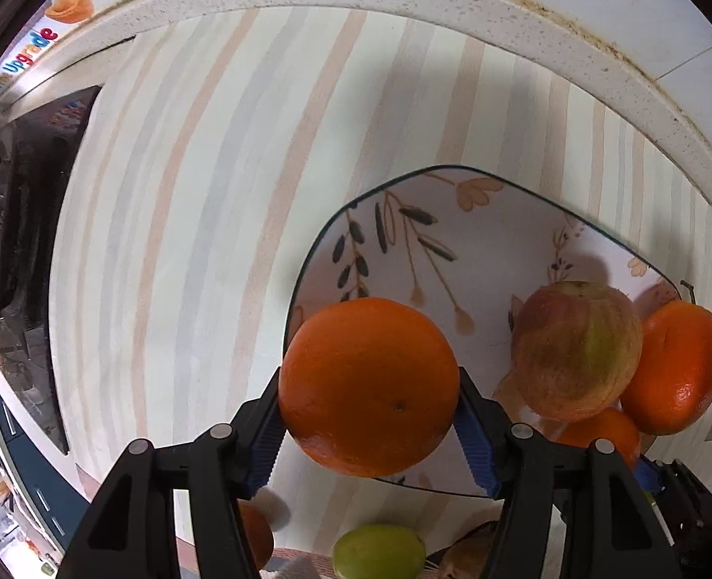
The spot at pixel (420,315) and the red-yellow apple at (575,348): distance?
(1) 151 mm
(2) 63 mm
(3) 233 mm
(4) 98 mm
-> (2)
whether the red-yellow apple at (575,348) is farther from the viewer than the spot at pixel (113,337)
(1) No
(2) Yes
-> (1)
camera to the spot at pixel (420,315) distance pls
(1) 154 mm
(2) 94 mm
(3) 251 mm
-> (2)
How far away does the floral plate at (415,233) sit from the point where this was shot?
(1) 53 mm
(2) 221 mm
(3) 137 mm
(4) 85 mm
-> (3)
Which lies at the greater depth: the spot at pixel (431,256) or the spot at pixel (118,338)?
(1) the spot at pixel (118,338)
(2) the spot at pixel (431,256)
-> (1)
